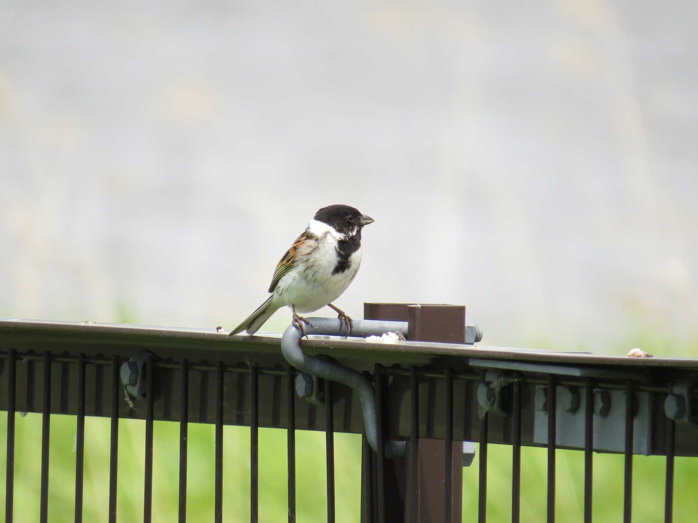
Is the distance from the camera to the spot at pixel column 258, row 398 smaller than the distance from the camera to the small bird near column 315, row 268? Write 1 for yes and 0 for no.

1

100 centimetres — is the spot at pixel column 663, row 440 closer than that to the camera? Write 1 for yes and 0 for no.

1

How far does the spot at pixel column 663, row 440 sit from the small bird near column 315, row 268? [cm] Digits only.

40.1

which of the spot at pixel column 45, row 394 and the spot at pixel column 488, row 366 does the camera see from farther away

spot at pixel column 45, row 394

